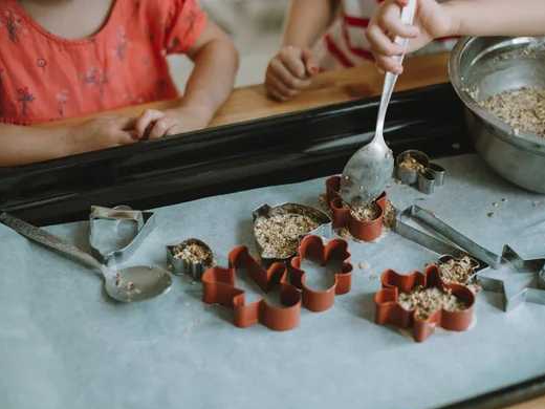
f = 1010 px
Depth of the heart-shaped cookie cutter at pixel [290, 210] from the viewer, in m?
Somewhere near 0.801 m.
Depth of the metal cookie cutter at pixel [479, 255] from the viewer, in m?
Somewhere near 0.767 m.
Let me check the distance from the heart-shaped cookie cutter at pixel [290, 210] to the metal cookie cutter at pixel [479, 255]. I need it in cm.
Around 15.2 cm.
